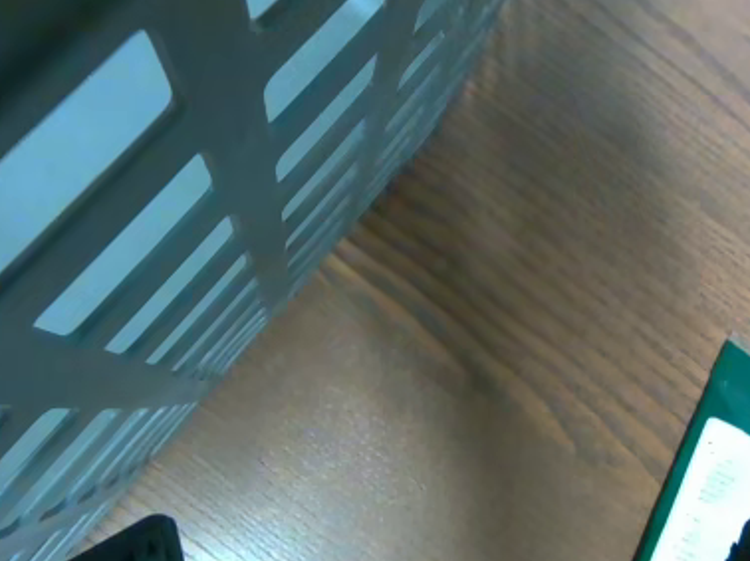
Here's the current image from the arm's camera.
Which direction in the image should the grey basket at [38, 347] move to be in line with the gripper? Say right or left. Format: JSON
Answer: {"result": "right"}
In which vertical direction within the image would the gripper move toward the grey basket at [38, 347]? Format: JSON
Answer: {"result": "up"}
